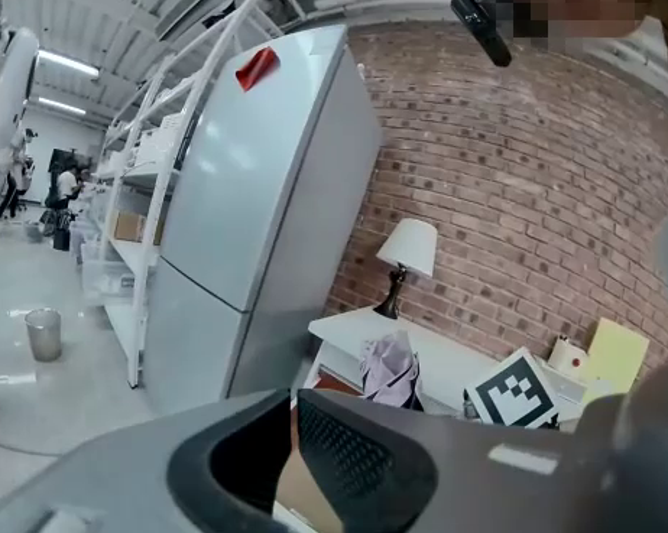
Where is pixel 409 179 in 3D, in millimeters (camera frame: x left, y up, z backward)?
(-342, 385, -951)

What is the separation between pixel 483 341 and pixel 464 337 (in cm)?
7.7

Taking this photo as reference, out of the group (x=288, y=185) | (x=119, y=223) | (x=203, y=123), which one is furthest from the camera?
(x=119, y=223)

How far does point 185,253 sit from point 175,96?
2.725 ft

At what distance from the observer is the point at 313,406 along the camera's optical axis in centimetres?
8.8

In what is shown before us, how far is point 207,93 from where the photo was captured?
65.7 centimetres

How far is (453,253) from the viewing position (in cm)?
85.7

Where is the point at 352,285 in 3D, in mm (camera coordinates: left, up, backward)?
(-83, -85, -1001)

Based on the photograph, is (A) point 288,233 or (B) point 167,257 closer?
(A) point 288,233

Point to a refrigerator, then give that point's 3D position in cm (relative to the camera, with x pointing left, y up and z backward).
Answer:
(252, 205), at (18.9, 14.8, -48.7)

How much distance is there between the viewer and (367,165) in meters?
0.889

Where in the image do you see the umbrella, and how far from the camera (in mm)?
[391, 369], 236 mm

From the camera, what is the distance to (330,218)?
733 millimetres

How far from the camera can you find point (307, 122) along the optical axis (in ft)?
1.517

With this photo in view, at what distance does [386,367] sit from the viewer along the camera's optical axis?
236mm

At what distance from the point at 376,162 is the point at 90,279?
1752 millimetres

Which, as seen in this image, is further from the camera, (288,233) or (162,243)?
(162,243)

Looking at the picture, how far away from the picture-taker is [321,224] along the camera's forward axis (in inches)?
27.45

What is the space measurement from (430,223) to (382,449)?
3.150ft
